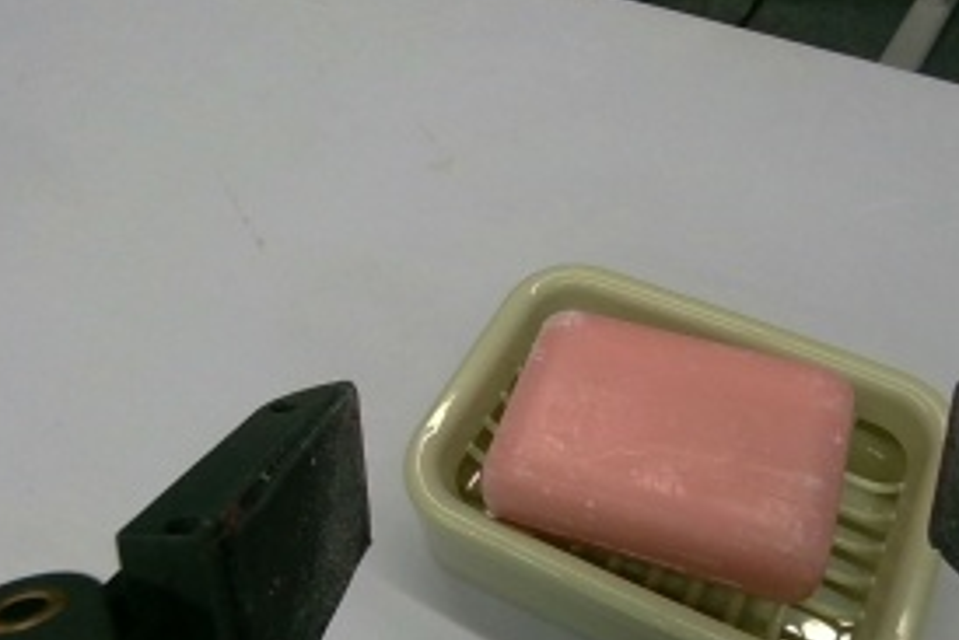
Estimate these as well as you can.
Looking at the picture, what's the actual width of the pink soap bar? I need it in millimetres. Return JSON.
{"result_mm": 52}

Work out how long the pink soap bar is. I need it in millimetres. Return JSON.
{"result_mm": 74}

